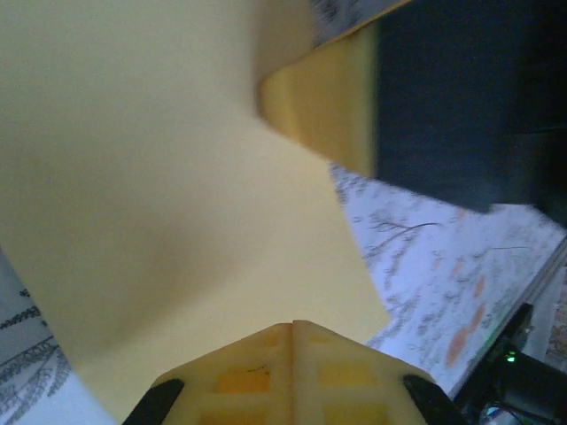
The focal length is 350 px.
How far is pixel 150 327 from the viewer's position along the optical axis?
0.329 feet

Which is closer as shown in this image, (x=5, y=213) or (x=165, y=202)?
(x=5, y=213)

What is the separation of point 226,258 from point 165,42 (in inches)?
2.52

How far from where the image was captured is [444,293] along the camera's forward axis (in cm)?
24.5

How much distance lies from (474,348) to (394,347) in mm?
175

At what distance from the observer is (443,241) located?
8.72 inches

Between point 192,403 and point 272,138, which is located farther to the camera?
point 272,138

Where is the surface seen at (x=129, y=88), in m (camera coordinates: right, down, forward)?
(-0.037, -0.030, 0.081)

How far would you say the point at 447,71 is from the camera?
74 millimetres

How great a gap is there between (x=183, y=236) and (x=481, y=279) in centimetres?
28.1

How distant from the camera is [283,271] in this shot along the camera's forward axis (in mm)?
131

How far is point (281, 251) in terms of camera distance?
5.02 inches

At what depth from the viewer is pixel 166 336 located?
0.343 feet

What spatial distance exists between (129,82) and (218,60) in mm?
25

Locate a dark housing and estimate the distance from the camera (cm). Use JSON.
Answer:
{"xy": [461, 97], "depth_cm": 7.6}

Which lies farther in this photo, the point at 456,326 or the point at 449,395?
the point at 449,395

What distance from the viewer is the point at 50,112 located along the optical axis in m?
0.073

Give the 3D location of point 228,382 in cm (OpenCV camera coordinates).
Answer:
(-1.2, 3.5, 7.1)
